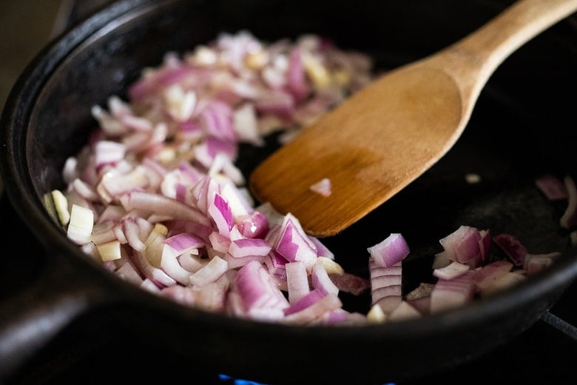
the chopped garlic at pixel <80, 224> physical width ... 0.8 cm
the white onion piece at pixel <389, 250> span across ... 1.2 cm
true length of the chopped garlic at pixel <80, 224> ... 1.2 cm
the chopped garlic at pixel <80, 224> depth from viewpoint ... 28.3 cm
